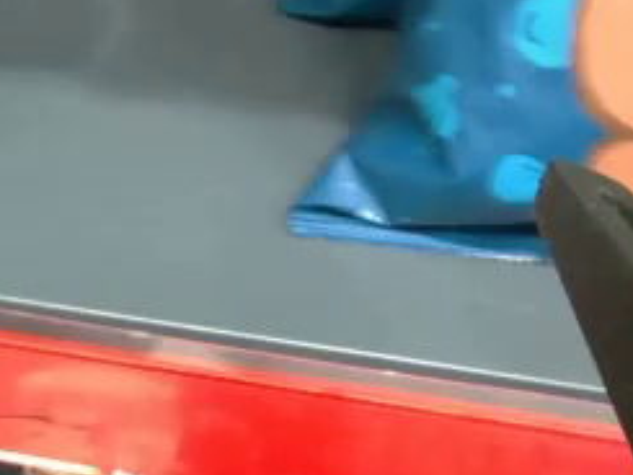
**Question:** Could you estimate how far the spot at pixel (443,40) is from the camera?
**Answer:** 25cm from the camera.

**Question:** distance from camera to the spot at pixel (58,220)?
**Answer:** It's 27cm away.

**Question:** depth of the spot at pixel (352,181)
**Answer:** It's 28cm away.

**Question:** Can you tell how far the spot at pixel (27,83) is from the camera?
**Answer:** Looks like 32cm.

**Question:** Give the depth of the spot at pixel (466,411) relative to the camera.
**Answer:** Its depth is about 24cm.

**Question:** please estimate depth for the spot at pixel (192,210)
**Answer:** 28cm, roughly.

